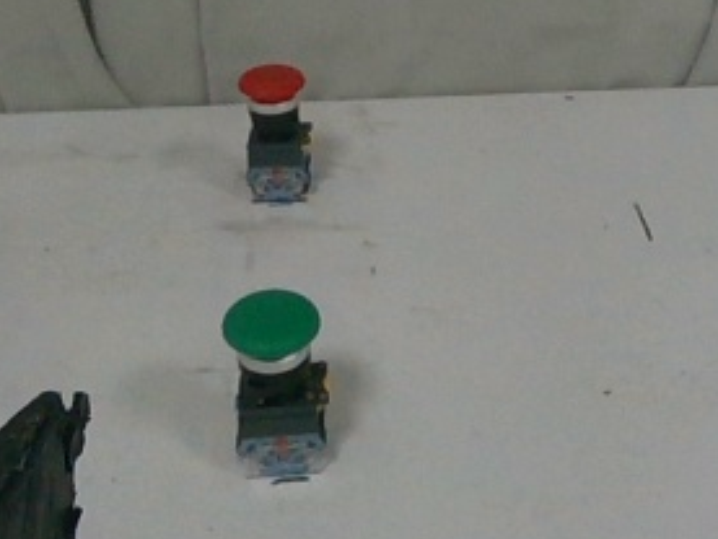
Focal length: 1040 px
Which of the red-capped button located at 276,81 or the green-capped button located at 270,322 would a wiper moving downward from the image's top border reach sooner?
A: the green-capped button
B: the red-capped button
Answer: B
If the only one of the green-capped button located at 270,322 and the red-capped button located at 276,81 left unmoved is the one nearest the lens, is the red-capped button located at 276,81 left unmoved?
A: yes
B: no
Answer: B
